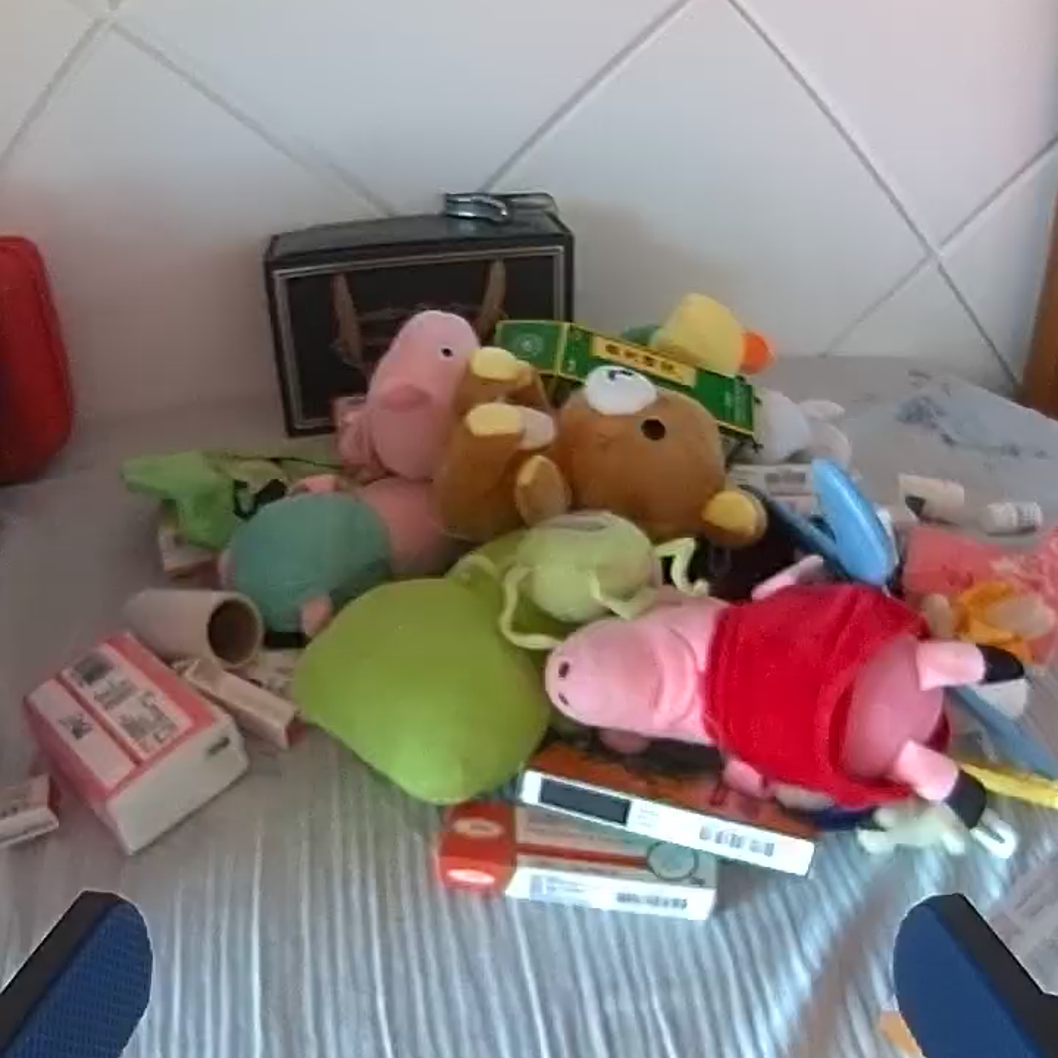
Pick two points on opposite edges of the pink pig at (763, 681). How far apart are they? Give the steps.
True size ≈ 18.2 cm
Opposite edges: (557, 647), (944, 711)
Size in pixels = √((944 - 557)² + (711 - 647)²) = 392 px
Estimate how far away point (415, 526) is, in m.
0.59
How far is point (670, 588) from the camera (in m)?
0.45
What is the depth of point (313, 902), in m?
0.43
